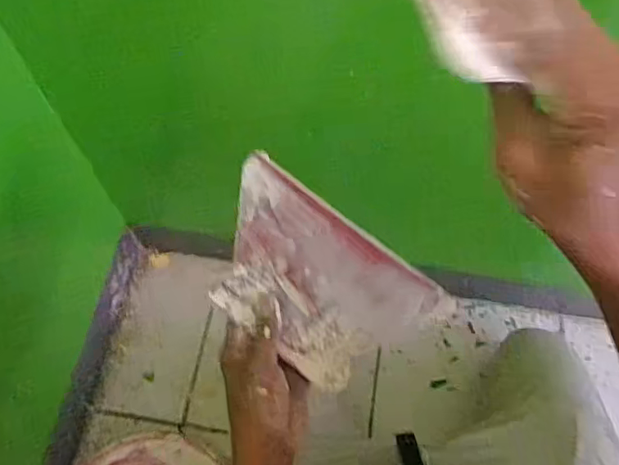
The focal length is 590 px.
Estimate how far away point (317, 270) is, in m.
0.517
